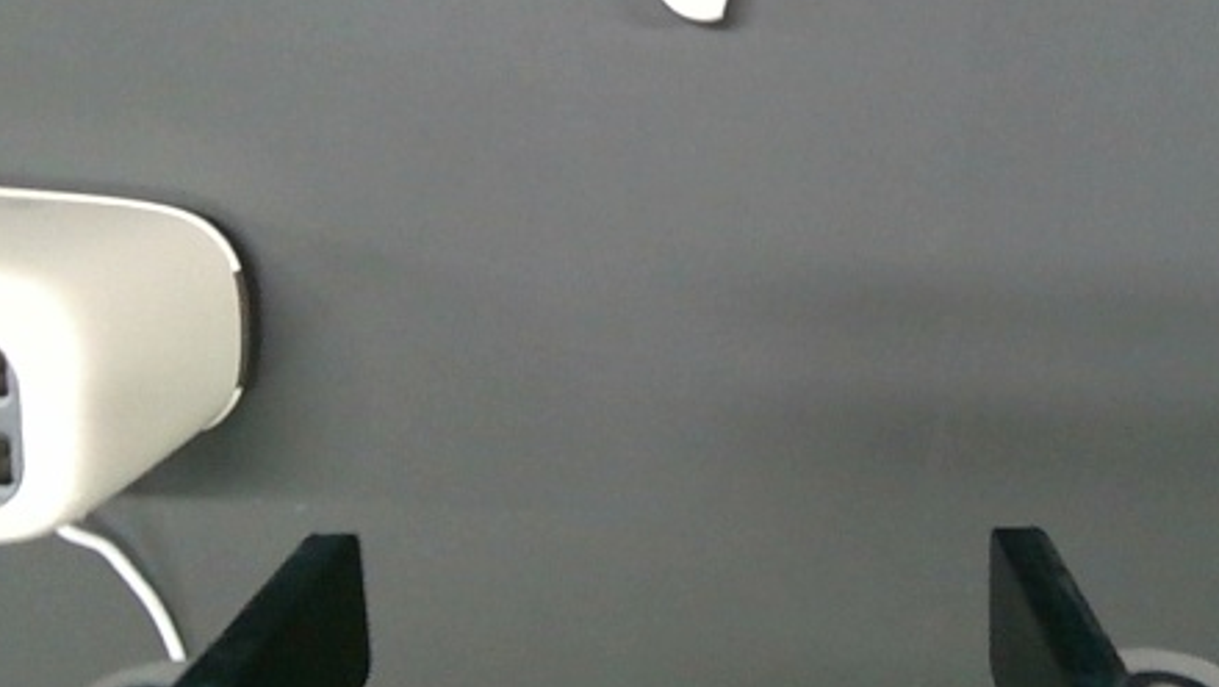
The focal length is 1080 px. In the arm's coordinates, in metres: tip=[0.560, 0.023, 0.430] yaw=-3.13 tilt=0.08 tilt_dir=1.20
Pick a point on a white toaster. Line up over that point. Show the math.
White toaster: pixel (20, 347)
Where the gripper would land: (753, 178)
Gap right in the image ≈ -0.307 m
Gap up in the image ≈ -0.043 m
Image right, in the arm's axes = (cos(yaw), sin(yaw)) = (cos(-3.13), sin(-3.13)) = (-1.000, -0.012)
Image up, in the arm's axes = (-sin(yaw), cos(yaw)) = (0.012, -1.000)
Move = gap right × image right + gap up × image up = -0.307 × (-1.000, -0.012) + (-0.043) × (0.012, -1.000) = (0.306, 0.047) m
New position = tip + move = (0.560, 0.023) + (0.306, 0.047) = (0.866, 0.070) m
Distance to move = √(0.306² + 0.047²) = 0.310 m
Lined up to begin with (within 0.02 m)? 0.310 ≥ 0.02, so no
